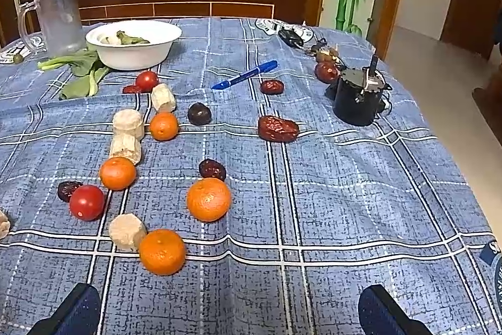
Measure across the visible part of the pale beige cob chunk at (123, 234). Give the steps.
Real size ≈ 2.9 cm
Endpoints: (117, 247), (135, 215)
Size in the image = √((135 - 117)² + (247 - 215)²) = 37 px
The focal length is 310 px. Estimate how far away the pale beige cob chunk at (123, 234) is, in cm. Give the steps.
Distance = focal length · real size / size in the image = 310 · 2.9 / 37 = 24.3 cm
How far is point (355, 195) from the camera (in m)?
0.277
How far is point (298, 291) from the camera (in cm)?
21.4
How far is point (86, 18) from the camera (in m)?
0.949
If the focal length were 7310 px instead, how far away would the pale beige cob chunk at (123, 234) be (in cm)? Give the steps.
Distance = focal length · real size / size in the image = 7310 · 2.9 / 37 = 572.9 cm
